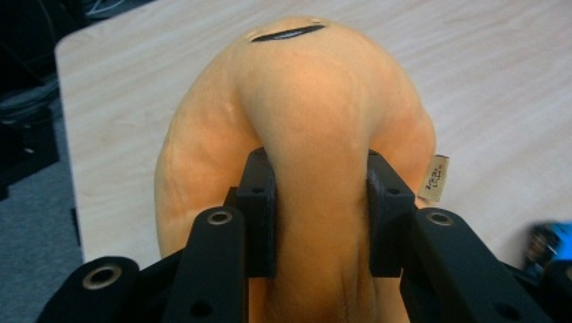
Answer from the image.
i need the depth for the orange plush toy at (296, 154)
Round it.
around 3 in

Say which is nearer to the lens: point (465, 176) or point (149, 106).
point (465, 176)

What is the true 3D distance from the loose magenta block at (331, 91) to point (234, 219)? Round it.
loose magenta block not found

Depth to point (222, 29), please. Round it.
around 14 in

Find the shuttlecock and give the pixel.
no shuttlecock in this image

